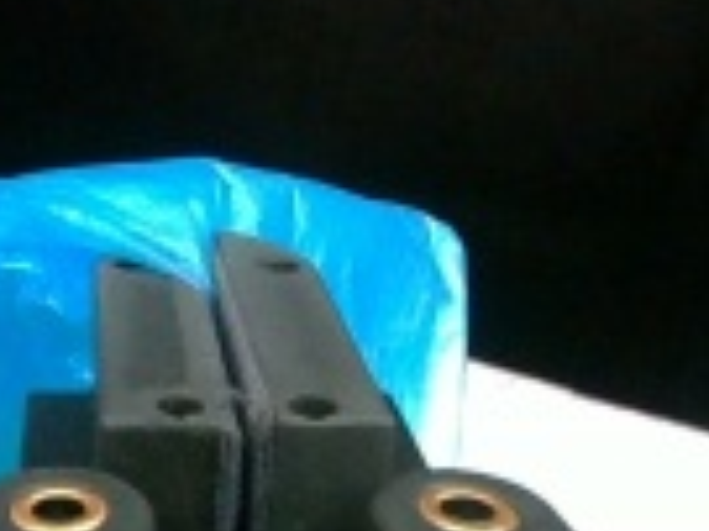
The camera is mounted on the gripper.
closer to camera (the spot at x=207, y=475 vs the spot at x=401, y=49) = The spot at x=207, y=475.
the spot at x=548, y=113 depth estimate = 4.0 ft.
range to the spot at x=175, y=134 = 4.4 ft.
